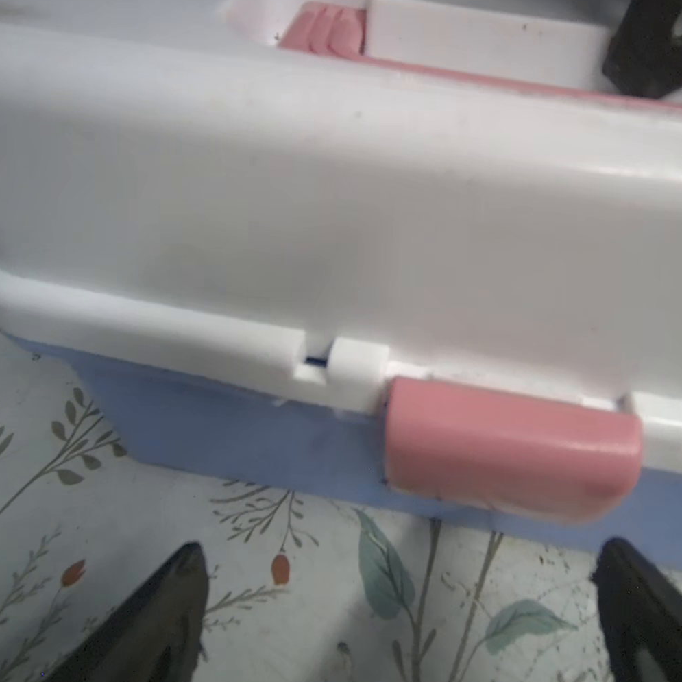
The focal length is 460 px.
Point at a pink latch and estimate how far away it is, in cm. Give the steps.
Position in the image: (477, 447)
Edge pixels: (385, 430), (638, 475)
Span in pixels = √((638 − 385)² + (475 − 430)²) = 257 px
Real span ≈ 4.9 cm
Distance = focal length × real span / span in pixels = 460 × 4.9 / 257 = 8.8 cm
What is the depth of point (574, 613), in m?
0.140
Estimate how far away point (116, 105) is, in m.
0.078
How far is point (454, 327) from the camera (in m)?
0.093
